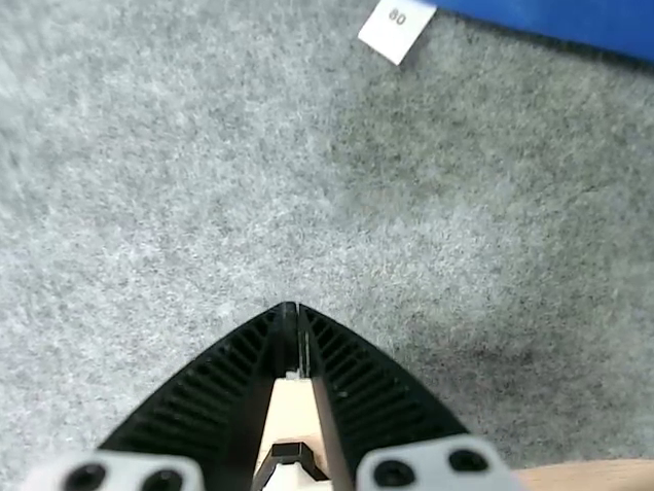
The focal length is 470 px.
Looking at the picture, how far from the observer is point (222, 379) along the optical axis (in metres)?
0.095

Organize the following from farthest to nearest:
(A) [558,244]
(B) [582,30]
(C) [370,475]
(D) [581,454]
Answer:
(D) [581,454]
(A) [558,244]
(B) [582,30]
(C) [370,475]

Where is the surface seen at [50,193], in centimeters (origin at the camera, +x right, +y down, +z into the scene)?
(-9.0, -1.7, 15.0)

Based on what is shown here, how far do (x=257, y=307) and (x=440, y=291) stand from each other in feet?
0.210

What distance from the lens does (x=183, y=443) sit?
0.080 metres

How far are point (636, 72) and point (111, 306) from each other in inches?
7.19

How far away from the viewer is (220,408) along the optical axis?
0.088m

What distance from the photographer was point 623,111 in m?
0.139

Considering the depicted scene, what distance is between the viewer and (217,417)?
0.281ft

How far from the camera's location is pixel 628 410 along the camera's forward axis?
0.185m

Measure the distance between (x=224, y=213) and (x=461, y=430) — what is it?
99 mm

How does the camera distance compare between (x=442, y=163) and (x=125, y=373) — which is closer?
(x=442, y=163)

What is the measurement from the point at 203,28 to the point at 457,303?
0.387 ft

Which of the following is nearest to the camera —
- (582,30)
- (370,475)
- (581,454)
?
(370,475)

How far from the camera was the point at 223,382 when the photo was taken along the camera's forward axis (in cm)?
9.4

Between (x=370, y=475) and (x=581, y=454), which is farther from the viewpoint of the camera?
(x=581, y=454)

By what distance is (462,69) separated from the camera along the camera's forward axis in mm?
134

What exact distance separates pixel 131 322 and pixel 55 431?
69 mm

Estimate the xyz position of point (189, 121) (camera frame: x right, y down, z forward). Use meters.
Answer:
(-0.041, -0.037, 0.140)

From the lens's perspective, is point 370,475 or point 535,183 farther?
point 535,183

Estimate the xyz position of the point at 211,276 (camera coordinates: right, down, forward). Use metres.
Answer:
(-0.040, 0.011, 0.161)

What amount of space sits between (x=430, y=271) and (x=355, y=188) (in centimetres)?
3.9

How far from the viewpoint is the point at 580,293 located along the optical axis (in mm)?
163
